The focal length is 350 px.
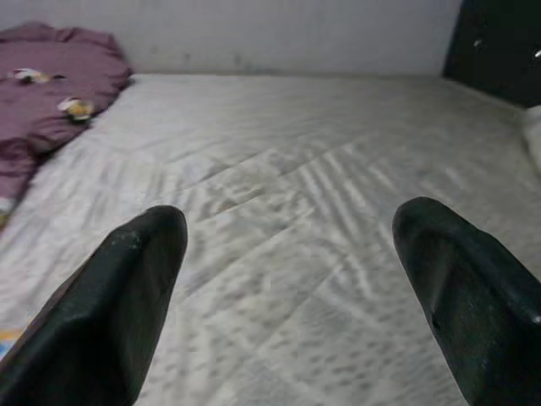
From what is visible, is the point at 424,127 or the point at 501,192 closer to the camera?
the point at 501,192

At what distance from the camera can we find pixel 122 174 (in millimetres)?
591

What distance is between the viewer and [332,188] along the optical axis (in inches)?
22.79

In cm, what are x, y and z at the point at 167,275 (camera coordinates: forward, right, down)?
(8.9, -2.7, 1.8)

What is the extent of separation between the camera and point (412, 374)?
0.299m

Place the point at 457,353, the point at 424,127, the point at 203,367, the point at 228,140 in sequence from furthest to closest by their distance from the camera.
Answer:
the point at 424,127
the point at 228,140
the point at 203,367
the point at 457,353

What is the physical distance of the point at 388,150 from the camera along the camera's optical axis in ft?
2.408

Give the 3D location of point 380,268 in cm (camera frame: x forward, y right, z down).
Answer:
(41.3, 13.0, 7.7)

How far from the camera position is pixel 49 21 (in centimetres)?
111.3

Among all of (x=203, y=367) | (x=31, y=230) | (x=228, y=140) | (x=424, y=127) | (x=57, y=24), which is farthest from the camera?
(x=57, y=24)

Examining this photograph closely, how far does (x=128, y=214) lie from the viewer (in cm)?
49.1

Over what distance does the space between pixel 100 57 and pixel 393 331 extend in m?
1.119

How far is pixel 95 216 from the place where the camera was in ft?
1.581

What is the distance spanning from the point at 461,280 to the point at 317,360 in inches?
10.52

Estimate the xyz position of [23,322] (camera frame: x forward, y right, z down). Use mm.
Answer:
(332, -241, 114)

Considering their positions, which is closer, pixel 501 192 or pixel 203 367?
pixel 203 367

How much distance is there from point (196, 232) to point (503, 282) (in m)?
0.425

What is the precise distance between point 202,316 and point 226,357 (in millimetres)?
52

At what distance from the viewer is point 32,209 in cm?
49.2

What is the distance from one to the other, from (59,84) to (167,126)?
14.66 inches

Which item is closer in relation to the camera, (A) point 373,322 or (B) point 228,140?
(A) point 373,322

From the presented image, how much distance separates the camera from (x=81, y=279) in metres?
0.062

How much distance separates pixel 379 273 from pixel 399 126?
571 millimetres
